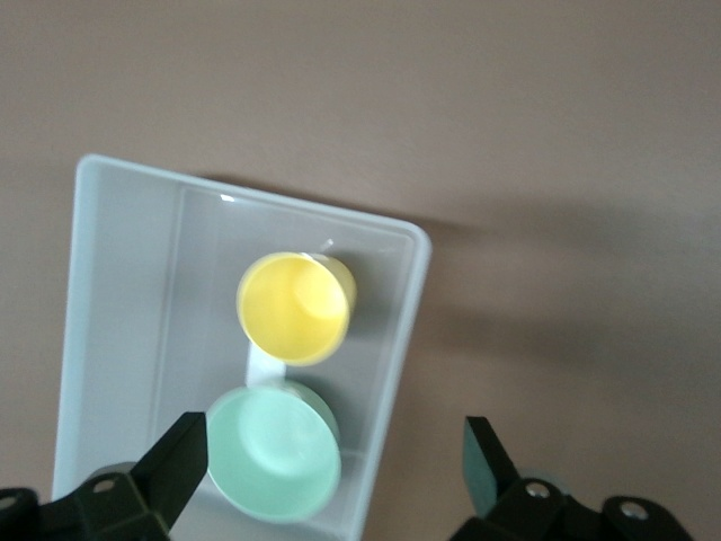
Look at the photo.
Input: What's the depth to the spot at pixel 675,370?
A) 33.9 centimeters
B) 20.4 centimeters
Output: A)
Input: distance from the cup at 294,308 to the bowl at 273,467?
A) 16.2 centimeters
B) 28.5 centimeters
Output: A)
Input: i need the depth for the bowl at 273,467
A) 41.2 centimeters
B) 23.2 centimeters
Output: A)
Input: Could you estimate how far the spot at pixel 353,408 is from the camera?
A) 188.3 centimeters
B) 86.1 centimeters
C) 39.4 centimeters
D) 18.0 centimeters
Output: C)
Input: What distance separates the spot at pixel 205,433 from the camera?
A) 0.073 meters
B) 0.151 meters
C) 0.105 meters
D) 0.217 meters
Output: B)
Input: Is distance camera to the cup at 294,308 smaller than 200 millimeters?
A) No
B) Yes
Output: A)
